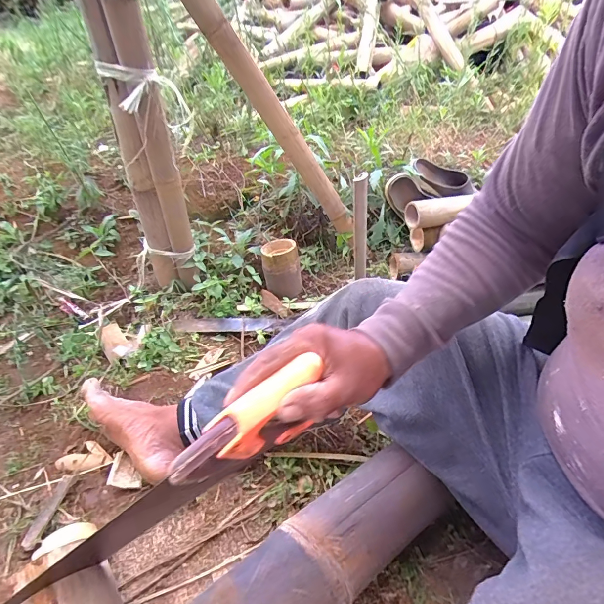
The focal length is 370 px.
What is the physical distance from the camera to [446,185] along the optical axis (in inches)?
39.88

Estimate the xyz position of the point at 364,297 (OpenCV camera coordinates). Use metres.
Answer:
(0.082, -0.006, 0.495)

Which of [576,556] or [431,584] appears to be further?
[431,584]

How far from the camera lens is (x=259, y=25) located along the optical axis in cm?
170.1

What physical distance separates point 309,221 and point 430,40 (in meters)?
1.205

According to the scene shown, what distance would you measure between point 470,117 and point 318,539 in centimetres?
147.4

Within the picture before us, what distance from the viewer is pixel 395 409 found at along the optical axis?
1.444 feet

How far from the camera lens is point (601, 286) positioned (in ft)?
0.756

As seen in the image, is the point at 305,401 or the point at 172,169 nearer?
the point at 305,401

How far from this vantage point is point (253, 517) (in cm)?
52.5

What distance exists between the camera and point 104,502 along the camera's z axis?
1.860 ft

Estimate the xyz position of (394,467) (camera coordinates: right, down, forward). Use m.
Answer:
(0.112, 0.201, 0.453)

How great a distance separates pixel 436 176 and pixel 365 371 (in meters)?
0.854

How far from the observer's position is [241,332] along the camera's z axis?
0.822 m

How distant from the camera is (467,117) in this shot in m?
1.358

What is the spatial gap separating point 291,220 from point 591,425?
869 millimetres

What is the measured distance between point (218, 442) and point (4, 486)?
54.1 cm

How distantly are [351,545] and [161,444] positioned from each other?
12.81 inches

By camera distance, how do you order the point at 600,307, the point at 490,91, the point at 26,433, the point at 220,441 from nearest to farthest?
1. the point at 600,307
2. the point at 220,441
3. the point at 26,433
4. the point at 490,91

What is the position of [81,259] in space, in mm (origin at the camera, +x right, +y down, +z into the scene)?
(-583, -112, 989)

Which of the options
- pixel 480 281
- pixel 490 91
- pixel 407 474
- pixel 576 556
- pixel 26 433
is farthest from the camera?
pixel 490 91

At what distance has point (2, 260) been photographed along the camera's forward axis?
0.919m

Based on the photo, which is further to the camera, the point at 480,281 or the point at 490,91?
the point at 490,91
